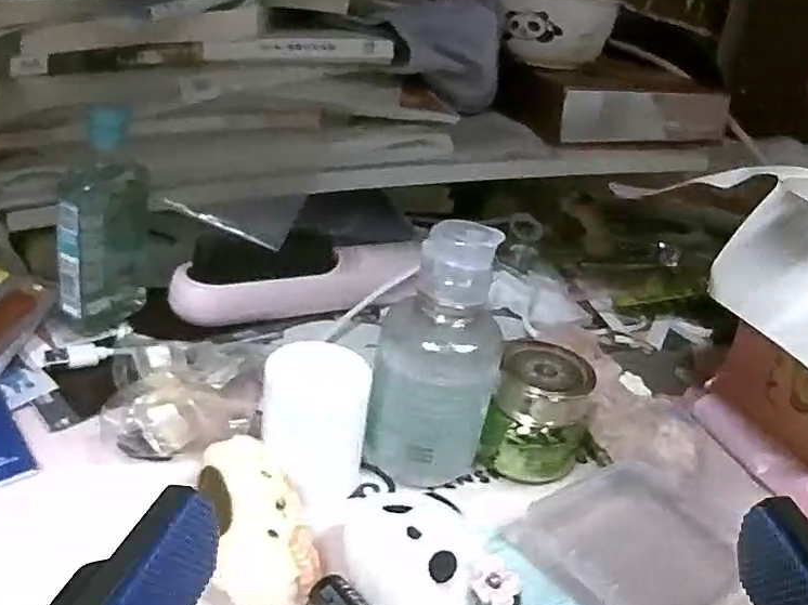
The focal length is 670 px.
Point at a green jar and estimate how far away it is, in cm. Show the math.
Position in the image: (541, 412)
Opposite edges: (523, 483), (559, 346)
Size in the image = sqrt((559 - 523)^2 + (483 - 346)^2) = 142 px
Real size: about 6.2 cm
Distance from the camera = focal length * real size / size in the image = 670 * 6.2 / 142 = 29.3 cm
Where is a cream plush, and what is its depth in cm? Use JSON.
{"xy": [253, 527], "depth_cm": 19.7}
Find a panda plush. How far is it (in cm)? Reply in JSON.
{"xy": [412, 560], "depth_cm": 19.6}
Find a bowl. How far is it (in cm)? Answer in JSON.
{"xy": [559, 23], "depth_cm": 46.1}
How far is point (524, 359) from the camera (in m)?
0.283
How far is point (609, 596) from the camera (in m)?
0.230
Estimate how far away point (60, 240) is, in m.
0.281
